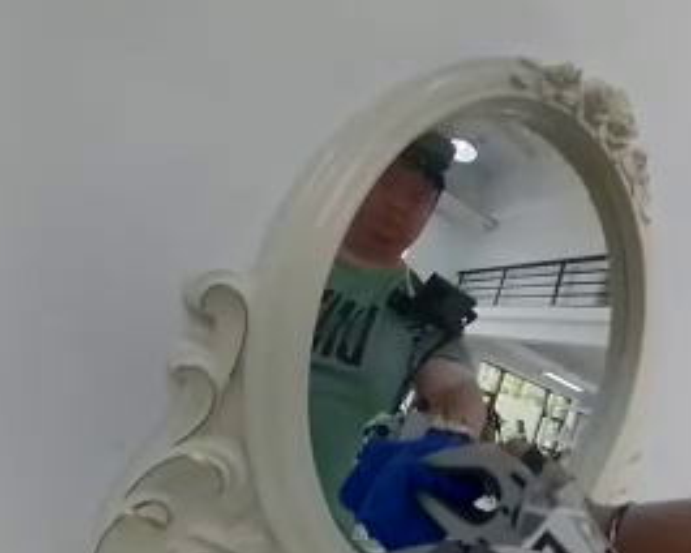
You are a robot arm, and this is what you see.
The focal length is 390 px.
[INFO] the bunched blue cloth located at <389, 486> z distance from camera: 326 millimeters
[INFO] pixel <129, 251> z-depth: 298 millimeters
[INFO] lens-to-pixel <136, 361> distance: 292 millimeters
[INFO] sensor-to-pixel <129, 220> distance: 300 millimeters
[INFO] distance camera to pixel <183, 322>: 301 millimeters
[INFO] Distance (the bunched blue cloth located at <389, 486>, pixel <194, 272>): 245 millimeters
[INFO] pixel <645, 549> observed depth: 234 millimeters
